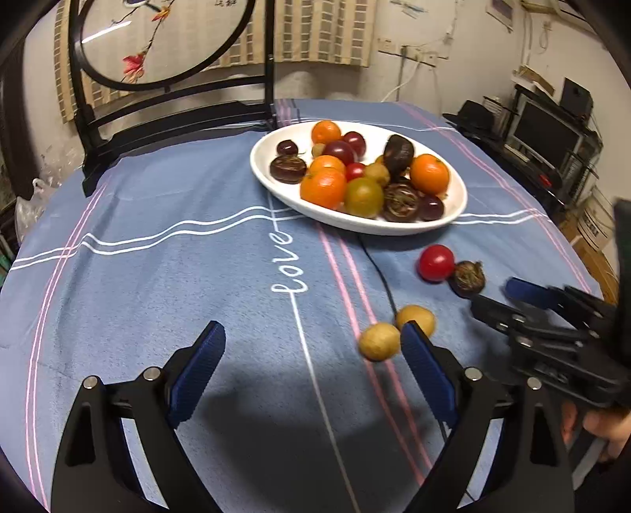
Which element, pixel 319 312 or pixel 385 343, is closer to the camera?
pixel 385 343

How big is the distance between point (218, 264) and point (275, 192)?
0.08 m

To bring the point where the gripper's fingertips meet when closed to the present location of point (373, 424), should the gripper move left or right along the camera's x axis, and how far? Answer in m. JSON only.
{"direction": "right", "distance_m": 0.036}

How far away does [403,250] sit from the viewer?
21.0 centimetres

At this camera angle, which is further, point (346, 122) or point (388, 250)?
point (346, 122)

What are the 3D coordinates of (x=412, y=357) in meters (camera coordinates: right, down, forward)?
(0.044, 0.043, 0.094)

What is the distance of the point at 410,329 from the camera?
0.10 metres

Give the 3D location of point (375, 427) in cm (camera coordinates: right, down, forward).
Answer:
(3.7, 9.9, 11.4)

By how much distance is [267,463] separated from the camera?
0.10 m

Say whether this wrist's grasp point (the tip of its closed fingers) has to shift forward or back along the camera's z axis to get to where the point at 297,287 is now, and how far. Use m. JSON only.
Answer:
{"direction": "forward", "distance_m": 0.046}

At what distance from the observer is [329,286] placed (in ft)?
0.59

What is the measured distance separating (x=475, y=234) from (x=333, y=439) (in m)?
0.25

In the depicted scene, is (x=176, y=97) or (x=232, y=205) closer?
(x=232, y=205)

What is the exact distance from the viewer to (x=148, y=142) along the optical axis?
1.027ft

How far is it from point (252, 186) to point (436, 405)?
25.6 cm

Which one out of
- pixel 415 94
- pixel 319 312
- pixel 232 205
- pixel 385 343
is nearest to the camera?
pixel 385 343

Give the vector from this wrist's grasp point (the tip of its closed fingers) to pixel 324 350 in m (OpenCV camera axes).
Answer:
(0.008, 0.023, 0.016)

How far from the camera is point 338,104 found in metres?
0.52

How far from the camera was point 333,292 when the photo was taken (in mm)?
176

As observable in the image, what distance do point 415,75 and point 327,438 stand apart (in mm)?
1355

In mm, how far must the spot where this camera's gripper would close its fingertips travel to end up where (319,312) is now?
34

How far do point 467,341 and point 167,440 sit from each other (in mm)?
191

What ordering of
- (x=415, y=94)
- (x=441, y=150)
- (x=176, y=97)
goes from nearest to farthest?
(x=176, y=97), (x=441, y=150), (x=415, y=94)

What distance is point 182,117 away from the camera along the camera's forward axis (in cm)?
31.3

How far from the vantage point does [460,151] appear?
383mm

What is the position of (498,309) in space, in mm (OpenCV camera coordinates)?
(126, 34, 126)

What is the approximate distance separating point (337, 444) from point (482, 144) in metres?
1.28
